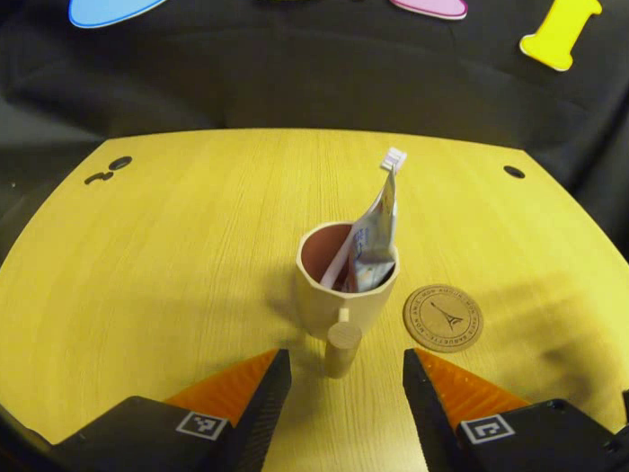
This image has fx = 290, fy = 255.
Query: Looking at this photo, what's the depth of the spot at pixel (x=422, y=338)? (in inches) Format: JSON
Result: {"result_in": 9.8}
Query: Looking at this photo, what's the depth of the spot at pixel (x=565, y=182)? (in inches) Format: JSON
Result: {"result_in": 23.0}
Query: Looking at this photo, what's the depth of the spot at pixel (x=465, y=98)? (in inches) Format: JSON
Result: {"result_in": 18.0}
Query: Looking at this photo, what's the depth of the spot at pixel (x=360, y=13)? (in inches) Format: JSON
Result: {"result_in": 12.7}
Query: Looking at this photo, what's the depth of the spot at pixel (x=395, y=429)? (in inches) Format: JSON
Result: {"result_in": 7.3}
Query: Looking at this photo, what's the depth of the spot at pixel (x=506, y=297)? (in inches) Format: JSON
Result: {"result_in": 11.0}
